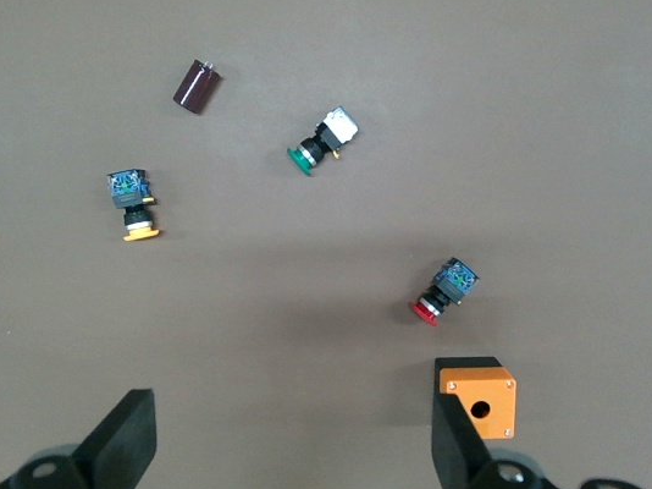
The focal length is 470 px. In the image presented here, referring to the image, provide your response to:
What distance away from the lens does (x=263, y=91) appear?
528 millimetres

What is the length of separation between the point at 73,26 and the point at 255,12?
20.5cm

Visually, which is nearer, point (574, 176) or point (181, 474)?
point (574, 176)

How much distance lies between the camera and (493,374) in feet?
1.751

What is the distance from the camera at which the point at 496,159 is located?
537mm

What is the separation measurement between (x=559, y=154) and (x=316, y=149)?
27.9 cm

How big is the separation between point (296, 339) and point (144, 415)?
439 millimetres

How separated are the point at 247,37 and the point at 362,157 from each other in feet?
0.605

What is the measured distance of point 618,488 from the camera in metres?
0.097

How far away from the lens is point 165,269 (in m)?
0.567

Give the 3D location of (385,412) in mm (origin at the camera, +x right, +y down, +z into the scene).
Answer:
(74, 209, 594)

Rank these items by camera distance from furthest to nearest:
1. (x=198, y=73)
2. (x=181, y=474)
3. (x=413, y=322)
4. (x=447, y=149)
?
(x=181, y=474) > (x=413, y=322) > (x=447, y=149) > (x=198, y=73)

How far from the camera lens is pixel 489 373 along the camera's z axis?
1.751ft

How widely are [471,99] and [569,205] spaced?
16.9 centimetres

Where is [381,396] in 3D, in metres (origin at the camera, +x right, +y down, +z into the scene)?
(0.069, 0.188, 0.590)

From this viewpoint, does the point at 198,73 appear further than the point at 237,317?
No

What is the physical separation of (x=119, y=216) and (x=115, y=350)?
0.544 ft

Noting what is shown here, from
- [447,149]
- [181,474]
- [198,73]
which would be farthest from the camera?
[181,474]

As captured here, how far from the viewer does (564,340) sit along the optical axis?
22.59 inches

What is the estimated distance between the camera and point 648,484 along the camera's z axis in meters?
0.605

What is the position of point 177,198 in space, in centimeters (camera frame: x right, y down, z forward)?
(-17.3, -5.4, 55.1)

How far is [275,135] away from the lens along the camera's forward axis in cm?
53.6

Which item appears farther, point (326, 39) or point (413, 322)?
point (413, 322)
